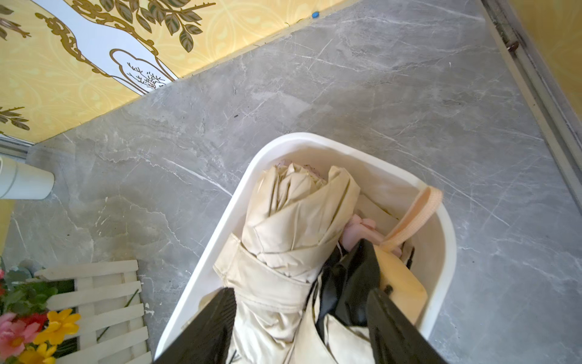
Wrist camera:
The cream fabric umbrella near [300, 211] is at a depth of 141 mm.
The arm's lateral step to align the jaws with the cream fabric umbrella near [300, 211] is 1 mm to the right.
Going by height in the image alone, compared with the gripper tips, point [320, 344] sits lower.
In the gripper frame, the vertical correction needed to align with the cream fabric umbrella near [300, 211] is 8 mm up.
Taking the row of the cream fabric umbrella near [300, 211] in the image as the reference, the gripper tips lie below it.
